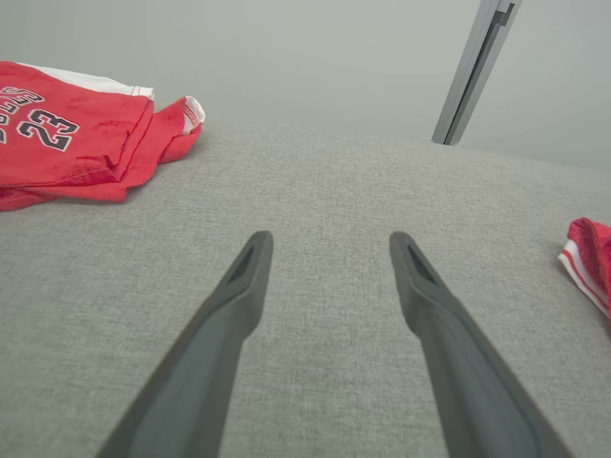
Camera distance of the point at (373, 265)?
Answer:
18.7 centimetres
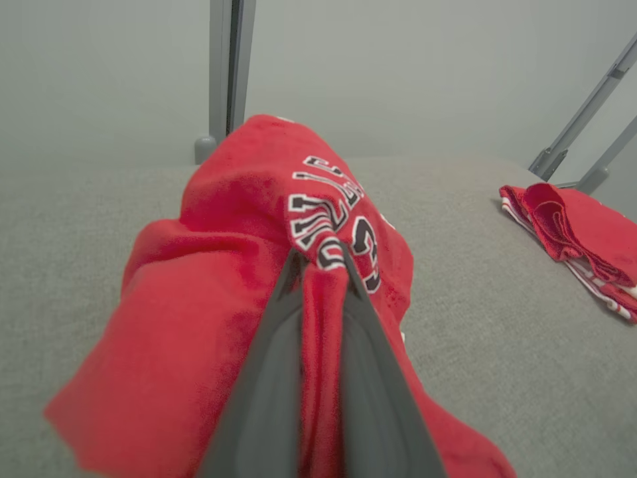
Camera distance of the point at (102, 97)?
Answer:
47.5 centimetres
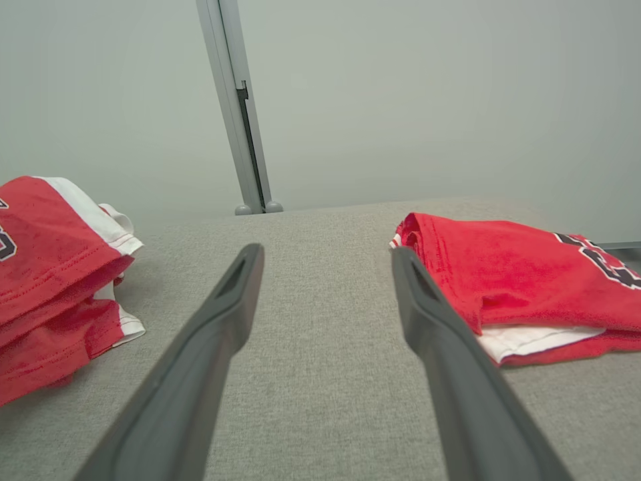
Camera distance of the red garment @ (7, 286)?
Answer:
20.5 centimetres
